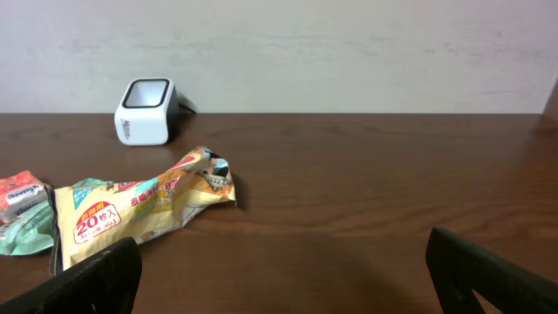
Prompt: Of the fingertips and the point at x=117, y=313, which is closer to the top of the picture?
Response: the fingertips

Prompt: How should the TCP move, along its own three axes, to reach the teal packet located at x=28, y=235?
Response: left: 258 mm; down: 124 mm; forward: 156 mm

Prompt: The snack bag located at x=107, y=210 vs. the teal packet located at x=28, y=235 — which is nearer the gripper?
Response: the snack bag

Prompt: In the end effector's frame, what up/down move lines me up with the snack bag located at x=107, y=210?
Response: down: 80 mm

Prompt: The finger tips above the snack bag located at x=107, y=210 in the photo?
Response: no

